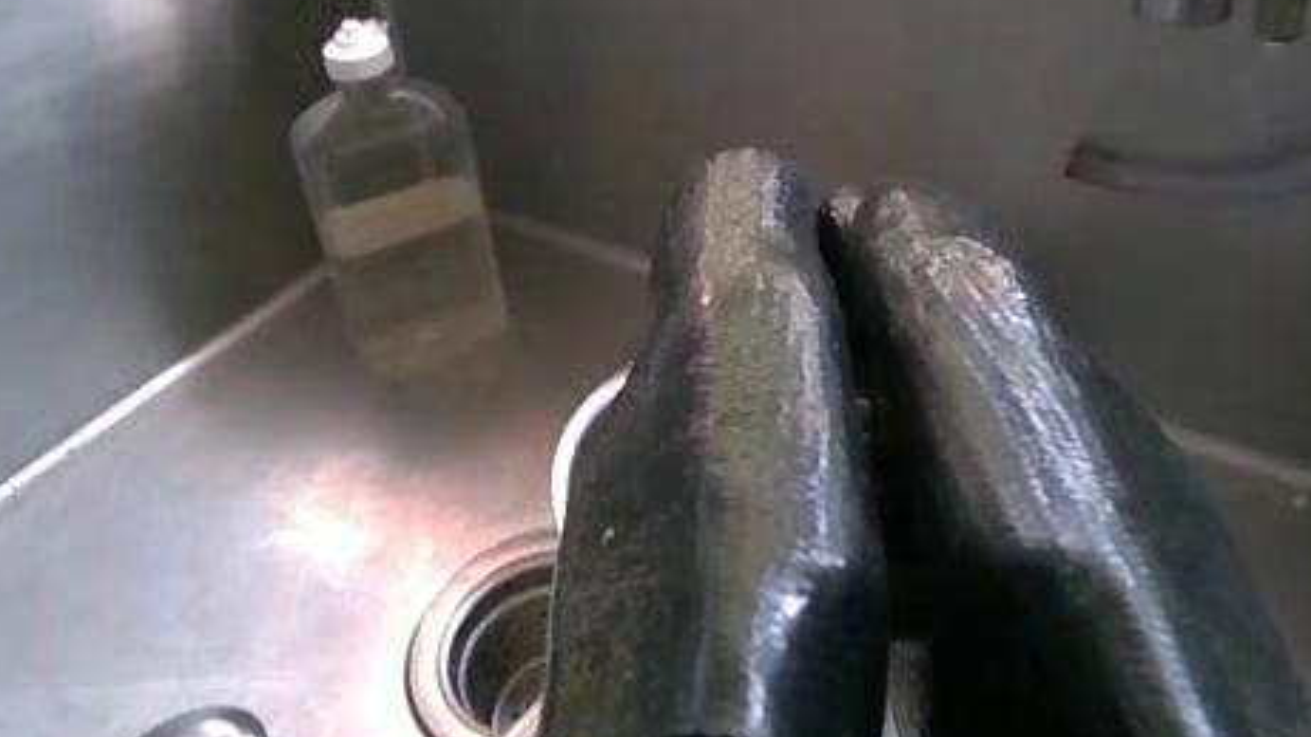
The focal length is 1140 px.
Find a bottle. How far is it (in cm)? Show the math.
Position in the image: (385, 157)
Endpoints: (350, 20), (440, 378)
Apparent span = √((440 − 350)² + (378 − 20)²) = 369 px
True span ≈ 17.5 cm
Distance from the camera = focal length × true span / apparent span = 1140 × 17.5 / 369 = 54.1 cm
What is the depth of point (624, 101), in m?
0.544
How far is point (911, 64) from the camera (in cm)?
44.3
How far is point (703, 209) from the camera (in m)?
0.083
